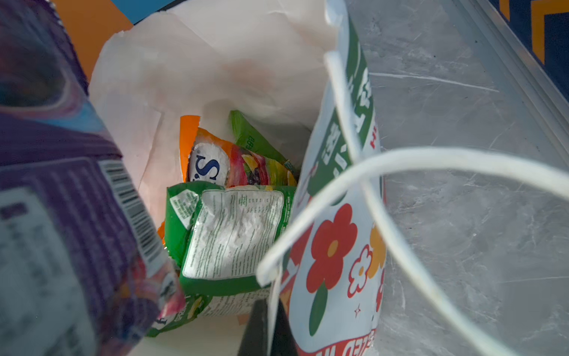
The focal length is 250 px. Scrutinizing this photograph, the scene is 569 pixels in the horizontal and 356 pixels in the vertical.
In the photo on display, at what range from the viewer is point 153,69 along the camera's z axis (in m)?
0.170

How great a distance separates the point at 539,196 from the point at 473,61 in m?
0.178

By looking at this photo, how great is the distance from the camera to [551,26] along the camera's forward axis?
343 millimetres

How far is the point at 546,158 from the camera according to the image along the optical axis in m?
0.301

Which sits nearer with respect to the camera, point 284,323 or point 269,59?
point 284,323

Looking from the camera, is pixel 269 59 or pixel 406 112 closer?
pixel 269 59

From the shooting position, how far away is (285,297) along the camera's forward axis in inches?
4.09

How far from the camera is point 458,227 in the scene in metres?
0.304

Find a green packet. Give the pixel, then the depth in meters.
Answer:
[231, 231], 0.164 meters

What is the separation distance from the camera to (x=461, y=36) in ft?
1.209

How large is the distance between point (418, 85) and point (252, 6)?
319mm

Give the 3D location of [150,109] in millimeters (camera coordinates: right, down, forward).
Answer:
(-101, -49, 182)

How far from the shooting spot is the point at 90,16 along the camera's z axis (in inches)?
17.93

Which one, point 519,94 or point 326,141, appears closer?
point 326,141

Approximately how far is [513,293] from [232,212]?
30.0 cm

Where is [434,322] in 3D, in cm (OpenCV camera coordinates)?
(15.9, 14.3, 28.6)

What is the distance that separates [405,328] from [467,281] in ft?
0.268

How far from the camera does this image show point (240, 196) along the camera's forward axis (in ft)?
0.551

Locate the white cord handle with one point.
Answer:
(461, 157)
